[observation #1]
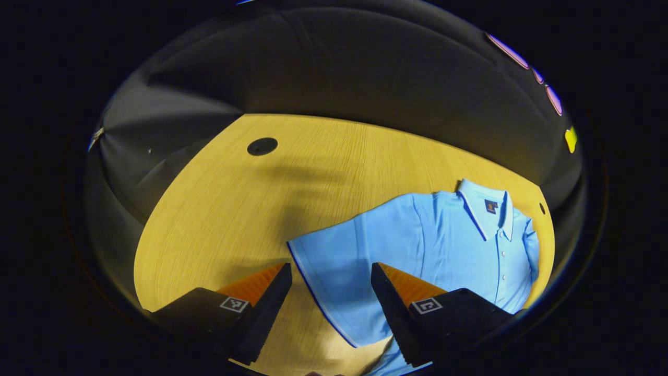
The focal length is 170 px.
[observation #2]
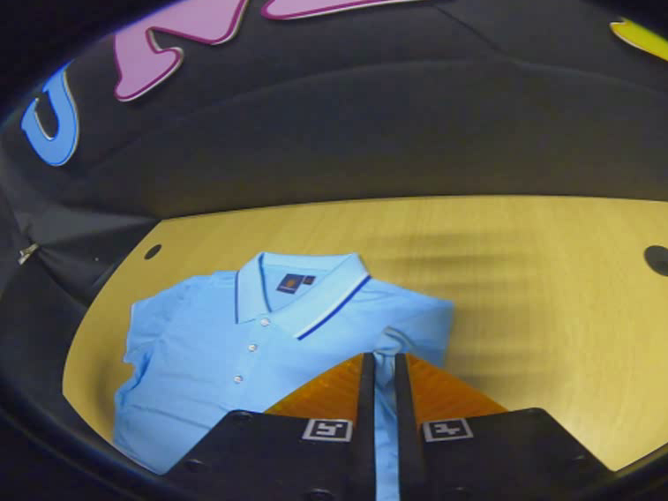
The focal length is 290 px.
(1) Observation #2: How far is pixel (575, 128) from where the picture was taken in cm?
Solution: Along the camera's viewing axis, pixel (575, 128) is 19.8 centimetres out.
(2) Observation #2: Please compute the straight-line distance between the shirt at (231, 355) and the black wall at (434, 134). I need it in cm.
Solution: The shirt at (231, 355) and the black wall at (434, 134) are 36.2 centimetres apart.
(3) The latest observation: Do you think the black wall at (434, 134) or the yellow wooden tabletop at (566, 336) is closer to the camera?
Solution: Between the black wall at (434, 134) and the yellow wooden tabletop at (566, 336), the one more in the foreground is the yellow wooden tabletop.
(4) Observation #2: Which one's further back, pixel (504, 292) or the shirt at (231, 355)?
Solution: Between pixel (504, 292) and the shirt at (231, 355), the object deeper in the scene is the shirt at (231, 355).
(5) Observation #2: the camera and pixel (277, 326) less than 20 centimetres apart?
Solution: no
